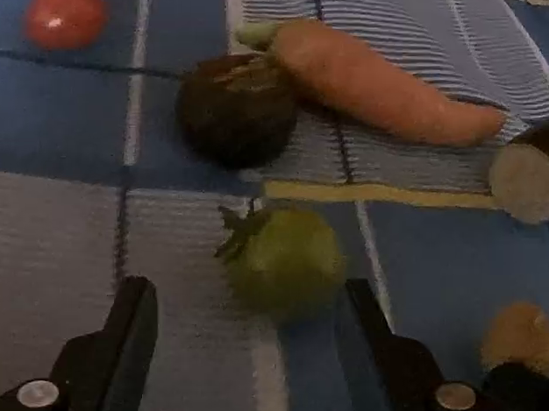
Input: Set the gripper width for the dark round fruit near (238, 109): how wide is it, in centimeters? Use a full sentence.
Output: A gripper closing on the dark round fruit near (238, 109) needs an opening of about 4.1 centimeters.
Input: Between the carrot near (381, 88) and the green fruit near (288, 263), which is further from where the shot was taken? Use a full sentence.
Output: As for the green fruit near (288, 263) and the carrot near (381, 88), the farther away is the carrot.
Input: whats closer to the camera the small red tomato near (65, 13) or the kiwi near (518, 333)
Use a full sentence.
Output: In the comparison between the small red tomato near (65, 13) and the kiwi near (518, 333), the closer to the camera is the kiwi.
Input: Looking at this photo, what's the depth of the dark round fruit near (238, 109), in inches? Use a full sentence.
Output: In this image, the depth of the dark round fruit near (238, 109) is roughly 6.7 inches.
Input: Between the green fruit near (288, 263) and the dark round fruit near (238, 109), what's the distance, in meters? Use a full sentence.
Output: Going straight from the green fruit near (288, 263) to the dark round fruit near (238, 109) covers 0.056 meters.
